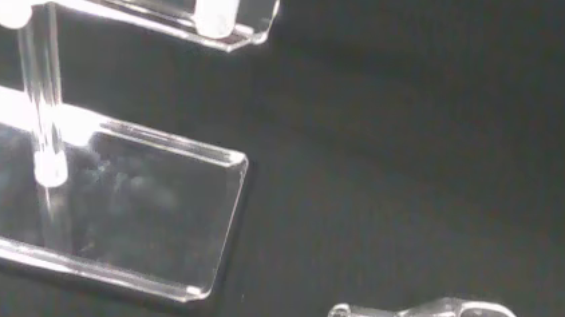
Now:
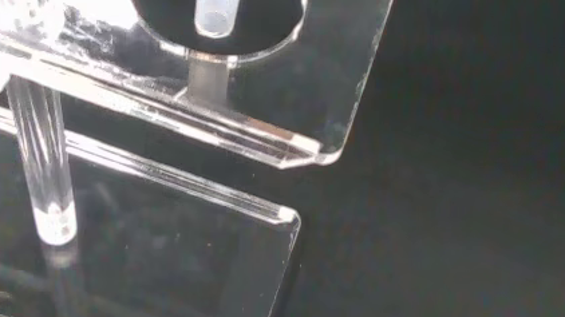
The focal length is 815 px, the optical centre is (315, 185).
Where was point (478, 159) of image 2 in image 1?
[388, 112]
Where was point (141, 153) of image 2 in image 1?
[115, 116]
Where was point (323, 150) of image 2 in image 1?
[255, 32]
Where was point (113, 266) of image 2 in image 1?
[98, 202]
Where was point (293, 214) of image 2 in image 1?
[242, 157]
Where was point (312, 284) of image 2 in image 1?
[260, 209]
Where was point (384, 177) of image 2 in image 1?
[313, 128]
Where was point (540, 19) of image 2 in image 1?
[431, 5]
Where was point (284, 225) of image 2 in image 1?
[235, 166]
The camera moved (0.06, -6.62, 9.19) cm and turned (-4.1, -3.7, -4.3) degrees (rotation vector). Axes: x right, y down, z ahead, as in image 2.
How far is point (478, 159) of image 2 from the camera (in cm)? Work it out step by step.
In image 1: (388, 112)
Lens distortion: small
Corrected for the turn = (388, 112) rotated by (4.1, 3.7, 4.3) degrees = (450, 60)
Parallax in y = 60 − 159 = -99 px
Pixels from centre = 60 − 185 = -125 px
Depth = (focal length × move down − pixels from centre × move ahead) / parallax = (815 × (-6.62) − (-125) × 9.19) / (-99) = (-5395.3 − (-1148.75)) / (-99) = -4246.55 / (-99) = 42.9 cm
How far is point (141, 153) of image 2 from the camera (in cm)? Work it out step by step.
In image 1: (115, 116)
Lens distortion: small
Corrected for the turn = (115, 116) rotated by (4.1, 3.7, 4.3) degrees = (176, 45)
Parallax in y = 45 − 153 = -108 px
Pixels from centre = 45 − 185 = -140 px
Depth = (focal length × move down − pixels from centre × move ahead) / parallax = (815 × (-6.62) − (-140) × 9.19) / (-108) = (-5395.3 − (-1286.6)) / (-108) = -4108.7 / (-108) = 38.0 cm
